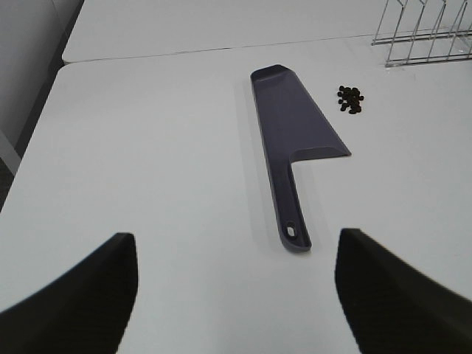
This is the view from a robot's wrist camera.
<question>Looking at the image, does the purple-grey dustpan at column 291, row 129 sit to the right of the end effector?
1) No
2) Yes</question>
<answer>2</answer>
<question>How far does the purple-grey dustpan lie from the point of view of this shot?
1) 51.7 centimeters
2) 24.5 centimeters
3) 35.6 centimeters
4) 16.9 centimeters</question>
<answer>1</answer>
